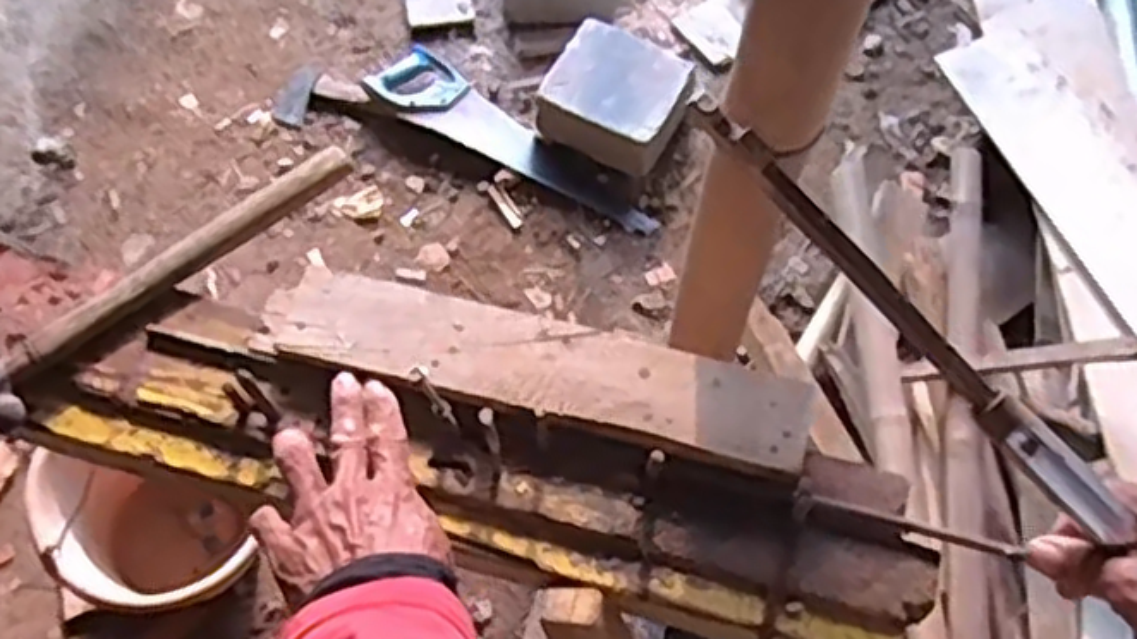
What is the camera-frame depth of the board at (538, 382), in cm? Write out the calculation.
Edge pixels: (270, 294), (809, 435)
Real size across the view ≈ 32.9 cm
Size in the image = sqrt((809 - 270)^2 + (435 - 294)^2) = 557 px
Focal length ≈ 1050 px
Distance = focal length * real size / size in the image = 1050 * 32.9 / 557 = 62.0 cm
